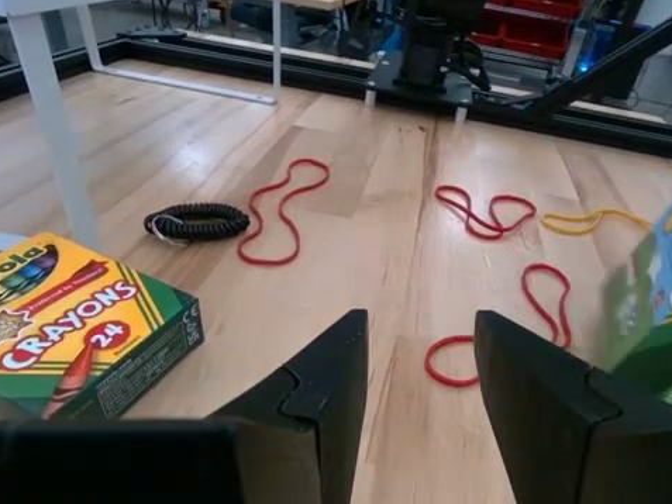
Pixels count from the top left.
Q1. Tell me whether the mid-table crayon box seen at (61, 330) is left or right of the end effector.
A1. Left

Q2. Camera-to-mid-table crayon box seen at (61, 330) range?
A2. Approx. 7.0 inches

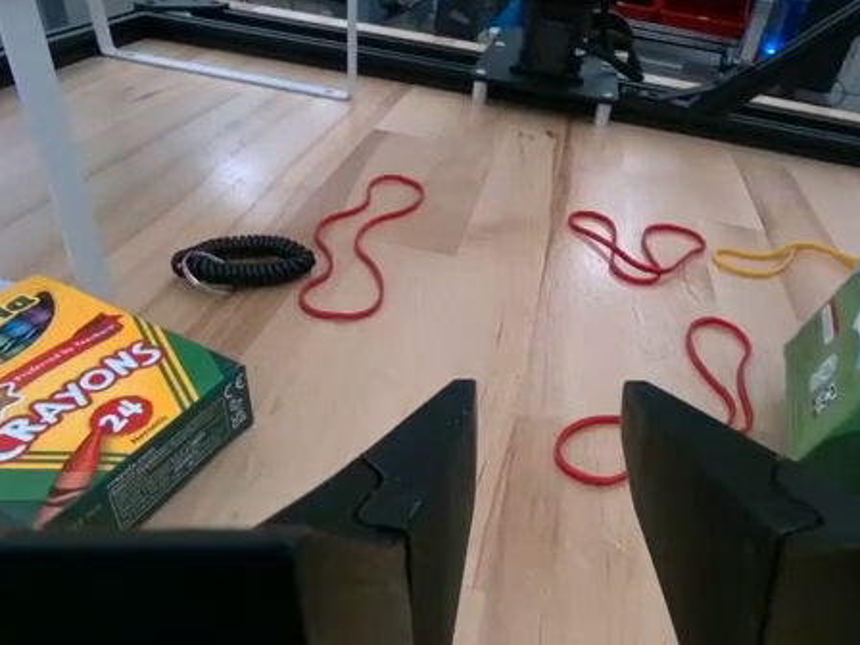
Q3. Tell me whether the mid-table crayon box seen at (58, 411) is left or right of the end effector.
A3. Left

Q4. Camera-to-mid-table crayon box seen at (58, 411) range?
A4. Approx. 6.9 inches

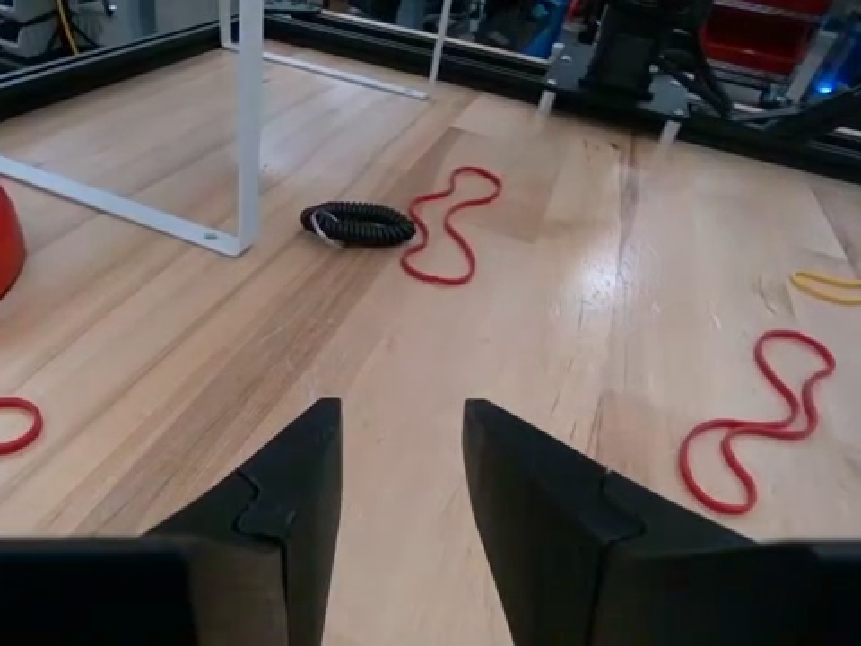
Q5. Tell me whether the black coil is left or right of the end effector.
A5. Left

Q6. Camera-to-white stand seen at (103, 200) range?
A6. Approx. 12.1 inches

